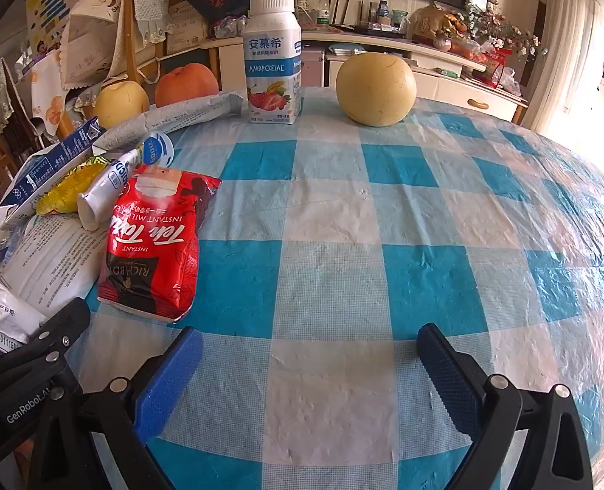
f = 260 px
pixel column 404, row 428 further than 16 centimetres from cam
No
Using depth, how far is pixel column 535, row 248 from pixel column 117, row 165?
The distance of pixel column 535, row 248 from pixel column 117, row 165 is about 29.5 centimetres.
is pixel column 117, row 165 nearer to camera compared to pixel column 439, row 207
Yes
